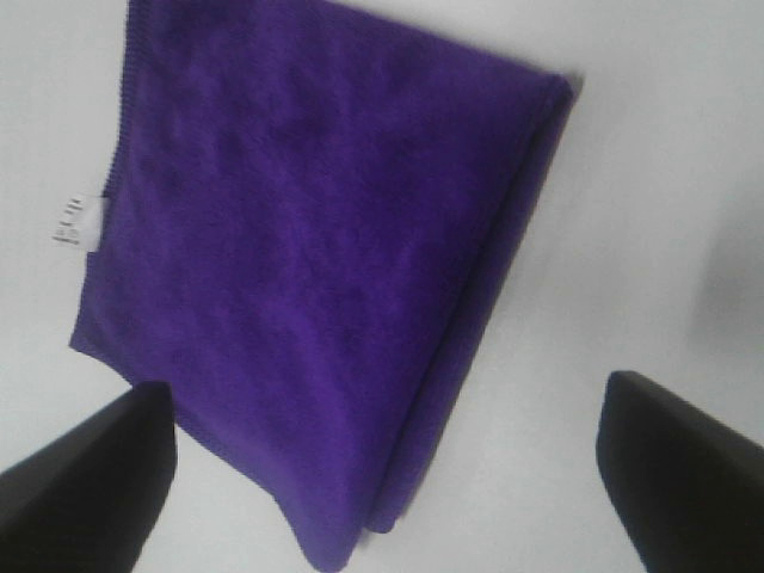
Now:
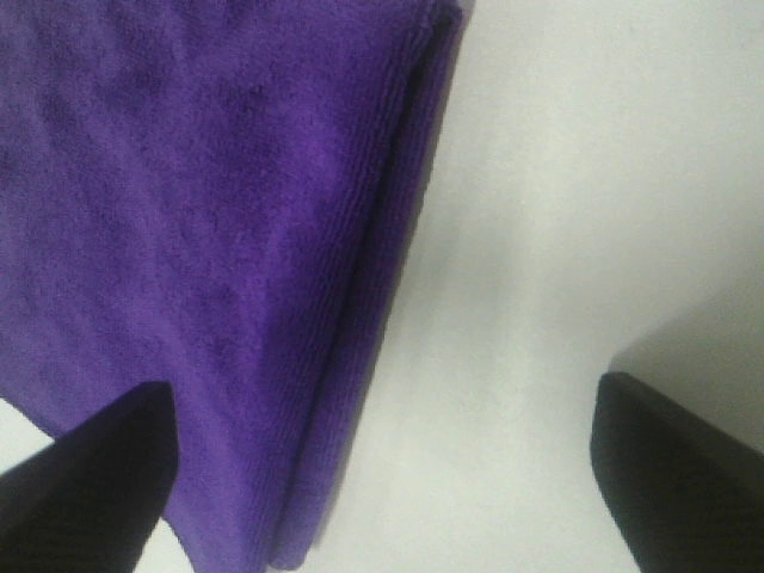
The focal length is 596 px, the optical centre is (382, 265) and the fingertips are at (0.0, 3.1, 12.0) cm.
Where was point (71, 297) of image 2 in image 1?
[214, 292]
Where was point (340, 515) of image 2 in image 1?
[431, 485]
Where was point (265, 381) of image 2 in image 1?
[386, 364]
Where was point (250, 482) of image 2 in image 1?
[363, 449]
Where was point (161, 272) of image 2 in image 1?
[301, 274]
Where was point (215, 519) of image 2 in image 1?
[323, 484]
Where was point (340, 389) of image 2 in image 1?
[444, 376]
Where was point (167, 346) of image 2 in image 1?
[295, 335]
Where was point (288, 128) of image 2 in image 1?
[429, 168]
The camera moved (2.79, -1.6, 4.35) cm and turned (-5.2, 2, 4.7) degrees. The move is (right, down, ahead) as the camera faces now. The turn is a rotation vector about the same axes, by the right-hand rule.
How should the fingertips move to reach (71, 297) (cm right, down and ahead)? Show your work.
Match in image 1: (214, 292)
Lens distortion: small
With the camera's turn undone = (214, 292) rotated by (5.2, -2, -4.7) degrees = (192, 253)
Disparity in x = 192 - 71 = 121 px
Pixels from centre = 192 - 382 = -190 px
Depth = (focal length × move right - pixels from centre × move ahead) / disparity = (596 × 2.79 - (-190) × 4.35) / 121 = (1662.84 - (-826.5)) / 121 = 2489.34 / 121 = 20.6 cm
Right of the camera = (x - centre x) × depth / focal length = (71 - 382) × 20.6 / 596 = -10.7 cm
Down from the camera = (y - centre y) × depth / focal length = (297 - 265) × 20.6 / 596 = 1.1 cm
From the fingertips = (right, down, depth) - fingertips = (-10.7, 1.1, 20.6) - (0.0, 3.1, 12.0) = (-10.7, -2.0, 8.6) cm
Would the fingertips close on that exact spot? no
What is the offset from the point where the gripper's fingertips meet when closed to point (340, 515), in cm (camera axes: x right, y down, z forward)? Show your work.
Match in image 1: (431, 485)
Lens distortion: small
With the camera's turn undone = (431, 485) rotated by (5.2, -2, -4.7) degrees = (424, 421)
Disparity in y = 421 - 515 = -94 px
Pixels from centre = 421 - 265 = 156 px
Depth = (focal length × move down - pixels from centre × move ahead) / disparity = (596 × (-1.6) - 156 × 4.35) / (-94) = (-953.6 - 678.6) / (-94) = -1632.2 / (-94) = 17.4 cm
Right of the camera = (x - centre x) × depth / focal length = (340 - 382) × 17.4 / 596 = -1.2 cm
Down from the camera = (y - centre y) × depth / focal length = (515 - 265) × 17.4 / 596 = 7.3 cm
From the fingertips = (right, down, depth) - fingertips = (-1.2, 7.3, 17.4) - (0.0, 3.1, 12.0) = (-1.2, 4.2, 5.4) cm
Would the fingertips close on that exact spot? no
